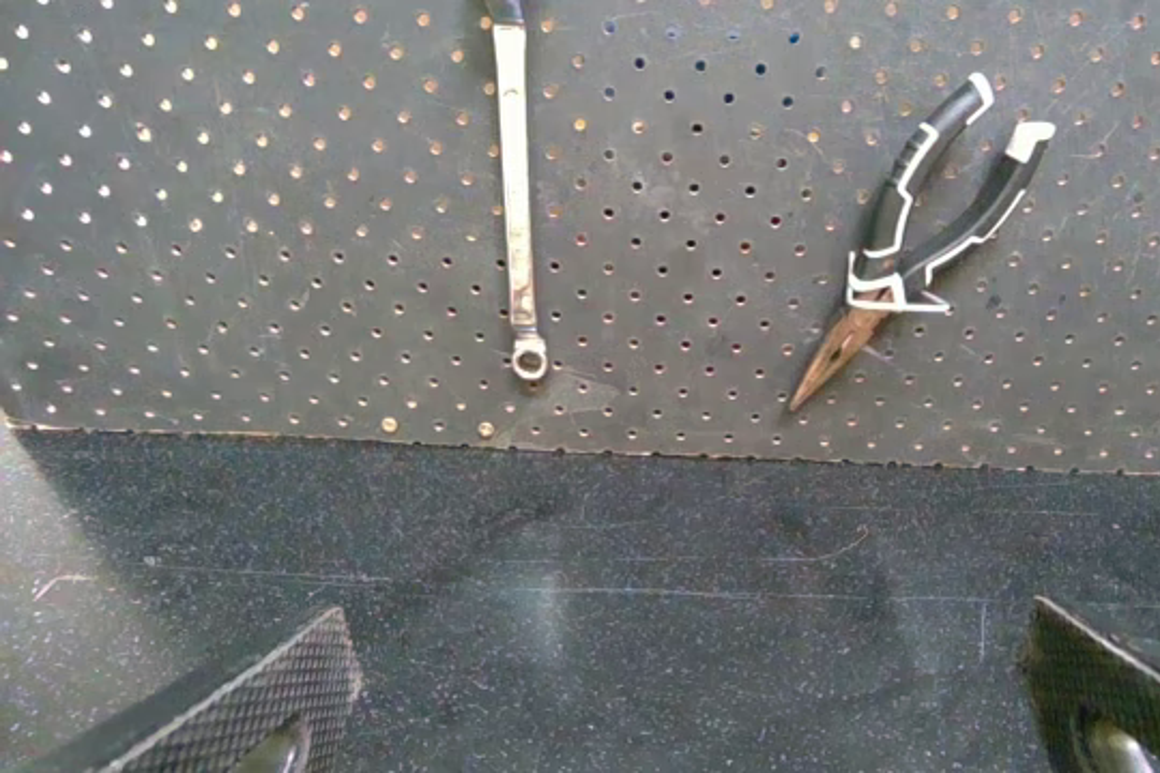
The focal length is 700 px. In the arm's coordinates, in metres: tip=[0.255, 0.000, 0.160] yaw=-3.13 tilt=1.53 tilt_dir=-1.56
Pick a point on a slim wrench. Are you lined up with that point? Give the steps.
Slim wrench: pixel (512, 56)
Going straight down, the gripper lands: below the image
Gap right in the image ≈ -0.085 m
Gap up in the image ≈ 0.242 m
Image right, in the arm's axes = (cos(yaw), sin(yaw)) = (cos(-3.13), sin(-3.13)) = (-1.000, -0.012)
Image up, in the arm's axes = (-sin(yaw), cos(yaw)) = (0.012, -1.000)
Move = gap right × image right + gap up × image up = -0.085 × (-1.000, -0.012) + 0.242 × (0.012, -1.000) = (0.088, -0.241) m
New position = tip + move = (0.255, 0.000) + (0.088, -0.241) = (0.343, -0.241) m
Length of the move = √(0.088² + (-0.241)²) = 0.257 m
Lined up (within 0.02 m)? 0.257 ≥ 0.02, so no
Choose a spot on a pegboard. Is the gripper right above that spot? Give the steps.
Pegboard: pixel (254, 254)
Going straight down, the gripper lands: below the image
Gap right in the image ≈ -0.218 m
Gap up in the image ≈ 0.245 m
Image right, in the arm's axes = (cos(yaw), sin(yaw)) = (cos(-3.13), sin(-3.13)) = (-1.000, -0.012)
Image up, in the arm's axes = (-sin(yaw), cos(yaw)) = (0.012, -1.000)
Move = gap right × image right + gap up × image up = -0.218 × (-1.000, -0.012) + 0.245 × (0.012, -1.000) = (0.221, -0.242) m
New position = tip + move = (0.255, 0.000) + (0.221, -0.242) = (0.476, -0.242) m
Length of the move = √(0.221² + (-0.242)²) = 0.328 m
Lined up (within 0.02 m)? 0.328 ≥ 0.02, so no
